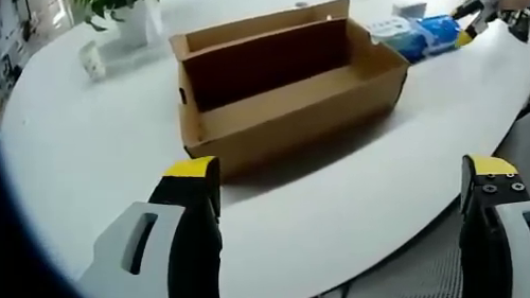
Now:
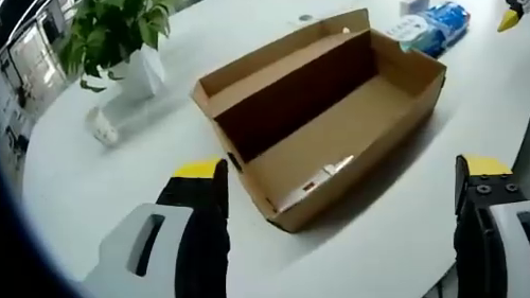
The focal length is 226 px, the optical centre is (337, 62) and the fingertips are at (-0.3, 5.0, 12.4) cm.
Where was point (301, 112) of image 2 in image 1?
[265, 79]
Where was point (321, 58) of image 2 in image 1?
[292, 33]
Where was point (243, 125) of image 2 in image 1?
[207, 75]
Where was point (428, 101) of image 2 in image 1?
[384, 92]
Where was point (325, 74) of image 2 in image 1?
[294, 49]
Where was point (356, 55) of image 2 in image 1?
[330, 40]
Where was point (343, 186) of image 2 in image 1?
[276, 145]
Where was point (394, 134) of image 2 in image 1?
[334, 110]
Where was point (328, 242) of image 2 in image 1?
[251, 200]
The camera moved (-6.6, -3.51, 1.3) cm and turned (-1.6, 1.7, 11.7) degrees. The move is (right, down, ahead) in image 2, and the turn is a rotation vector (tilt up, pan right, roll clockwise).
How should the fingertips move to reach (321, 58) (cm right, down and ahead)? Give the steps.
Match in image 1: (292, 33)
Lens distortion: small
With the camera's turn undone = (292, 33) rotated by (1.6, -1.7, -11.7) degrees = (279, 37)
Disparity in x = 279 - 321 = -42 px
Pixels from centre = 279 - 337 = -58 px
Depth = (focal length * move right - pixels from centre * move ahead) / disparity = (226 * (-6.6) - (-58) * 1.3) / (-42) = (-1491.6 - (-75.4)) / (-42) = -1416.2 / (-42) = 33.7 cm
Right of the camera = (x - centre x) * depth / focal length = (321 - 337) * 33.7 / 226 = -2.4 cm
Down from the camera = (y - centre y) * depth / focal length = (58 - 62) * 33.7 / 226 = -0.6 cm
Offset = (right, down, depth) - fingertips = (-2.4, -0.6, 33.7) - (-0.3, 5.0, 12.4) = (-2.1, -5.6, 21.3) cm
Is that point where the fingertips would close? no
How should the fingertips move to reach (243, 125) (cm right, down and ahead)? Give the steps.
Match in image 1: (207, 75)
Lens distortion: too large to triangulate
Depth by eye ~ 28.1 cm
Right of the camera ~ -12.9 cm
Down from the camera ~ 8.7 cm
Offset = (right, down, depth) - fingertips = (-12.9, 8.7, 28.1) - (-0.3, 5.0, 12.4) = (-12.6, 3.7, 15.7) cm
Is that point where the fingertips would close? no
